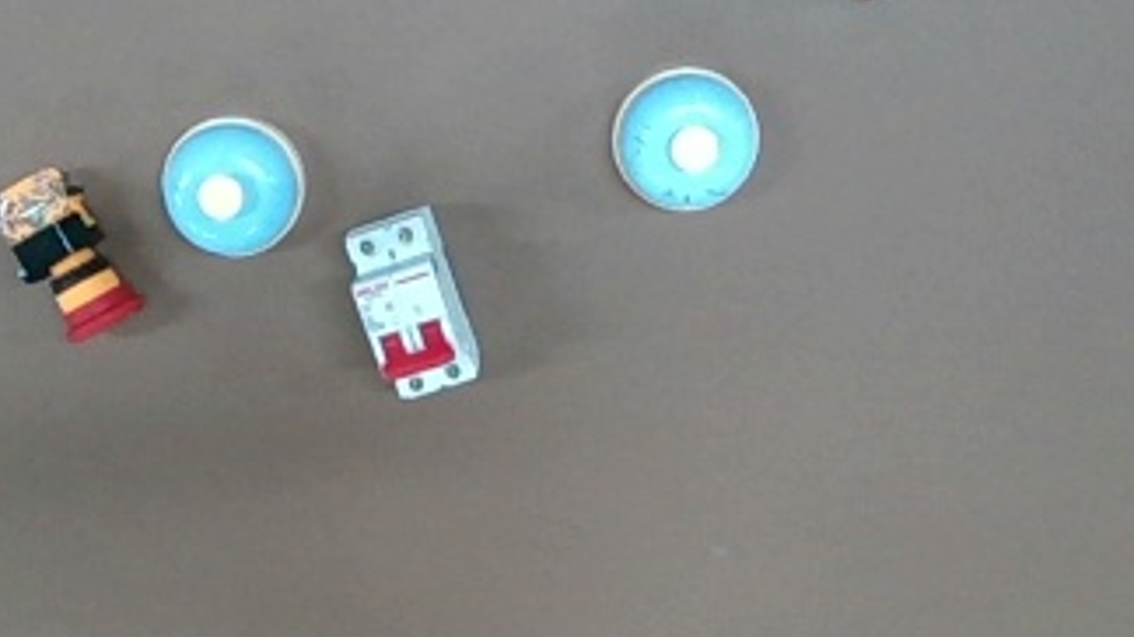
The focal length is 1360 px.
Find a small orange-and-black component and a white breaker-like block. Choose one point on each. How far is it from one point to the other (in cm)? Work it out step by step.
Small orange-and-black component: at (47, 222), depth ≈ 60.5 cm
White breaker-like block: at (404, 285), depth ≈ 56.8 cm
Difference across the image ≈ 16.3 cm
Depth difference = 60.5 − 56.8 = 3.7 cm
Distance = √(difference across the image² + depth difference²) = √(16.3² + 3.7²) = 16.7 cm
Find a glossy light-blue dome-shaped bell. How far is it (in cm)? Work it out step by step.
Location: (232, 180)
Opposite edges: (162, 187), (302, 187)
Apparent span = 302 − 162 = 140 px
Real span ≈ 6.1 cm
Distance from the camera = focal length × real span / apparent span = 1360 × 6.1 / 140 = 59.3 cm
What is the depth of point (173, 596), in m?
0.670
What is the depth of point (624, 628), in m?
0.662
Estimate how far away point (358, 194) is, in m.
0.626
